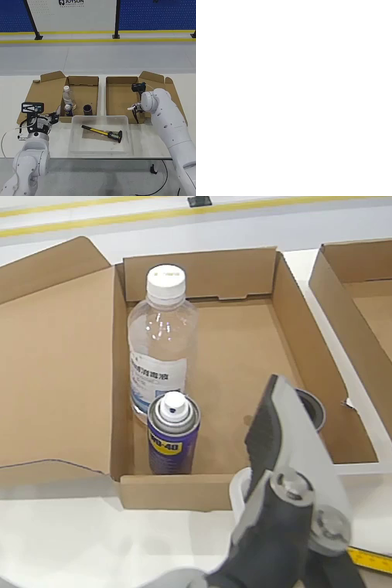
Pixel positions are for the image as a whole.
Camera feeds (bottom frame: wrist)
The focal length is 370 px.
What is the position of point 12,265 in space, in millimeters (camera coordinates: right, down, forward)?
(-255, -182, 474)

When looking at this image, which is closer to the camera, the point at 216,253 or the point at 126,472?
the point at 126,472

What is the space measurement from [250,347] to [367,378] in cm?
12.5

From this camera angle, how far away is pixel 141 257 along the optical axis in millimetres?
494

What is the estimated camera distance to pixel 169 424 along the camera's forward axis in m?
0.309

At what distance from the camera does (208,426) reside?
0.427m

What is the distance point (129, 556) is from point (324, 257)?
16.58 inches

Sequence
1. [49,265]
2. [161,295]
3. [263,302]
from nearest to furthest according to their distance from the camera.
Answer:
[161,295] < [49,265] < [263,302]

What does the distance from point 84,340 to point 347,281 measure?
1.257 feet

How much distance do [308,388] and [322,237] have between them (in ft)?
6.304

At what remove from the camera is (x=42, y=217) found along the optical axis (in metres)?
2.181

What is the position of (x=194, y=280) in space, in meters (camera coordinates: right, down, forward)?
(0.000, -0.153, 0.522)

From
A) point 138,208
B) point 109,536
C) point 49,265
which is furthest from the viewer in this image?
point 138,208

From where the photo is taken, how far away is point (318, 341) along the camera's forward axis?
432 millimetres

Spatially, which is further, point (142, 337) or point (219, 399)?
point (219, 399)

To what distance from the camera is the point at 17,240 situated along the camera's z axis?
6.624 ft

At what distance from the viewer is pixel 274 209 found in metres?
2.294

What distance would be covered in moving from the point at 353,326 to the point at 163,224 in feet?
6.426

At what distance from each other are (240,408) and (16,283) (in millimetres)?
351

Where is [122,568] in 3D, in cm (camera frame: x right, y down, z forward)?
(-6.3, 15.6, 33.4)

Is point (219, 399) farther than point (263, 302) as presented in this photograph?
No

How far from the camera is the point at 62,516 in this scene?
1.151ft

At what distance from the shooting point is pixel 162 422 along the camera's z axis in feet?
1.013
